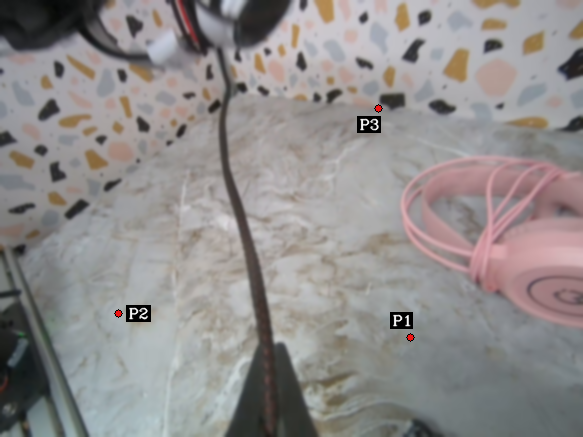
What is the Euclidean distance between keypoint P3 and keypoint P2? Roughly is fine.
664 millimetres or so.
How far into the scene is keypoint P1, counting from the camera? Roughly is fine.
Its depth is about 275 millimetres.
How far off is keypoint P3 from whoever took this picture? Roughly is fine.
617 millimetres from the camera.
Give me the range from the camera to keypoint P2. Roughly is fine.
347 millimetres or so.
